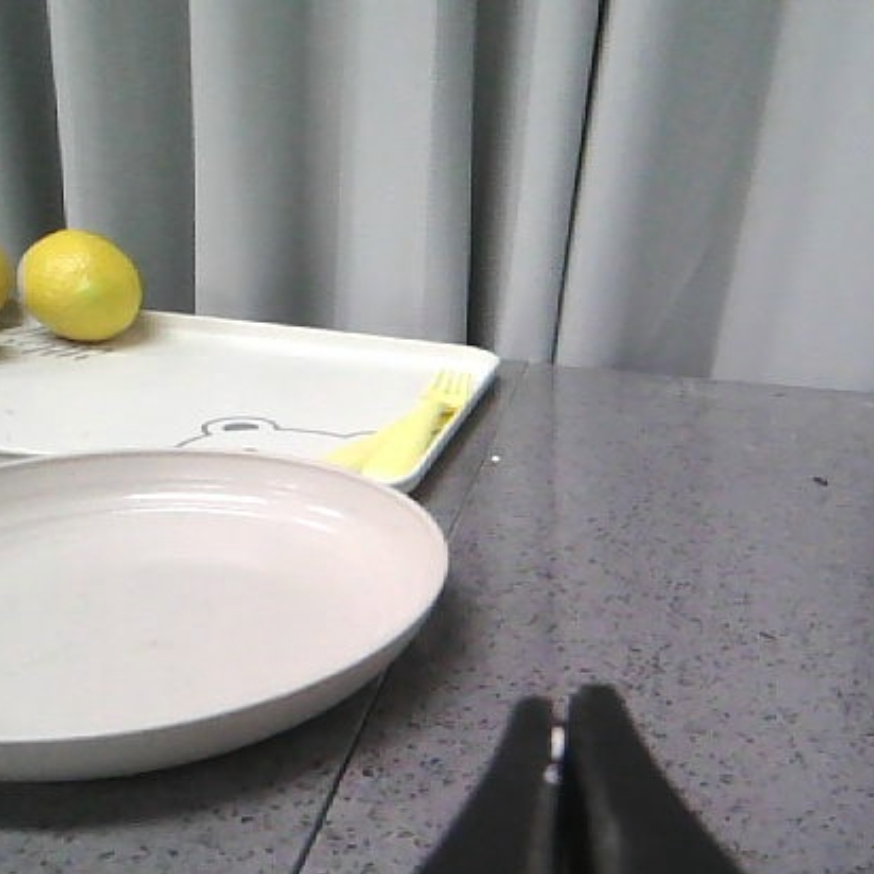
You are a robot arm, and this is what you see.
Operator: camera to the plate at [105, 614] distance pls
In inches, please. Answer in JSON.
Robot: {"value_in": 13.4}
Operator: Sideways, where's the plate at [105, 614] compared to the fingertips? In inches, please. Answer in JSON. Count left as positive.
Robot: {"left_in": 6.0}
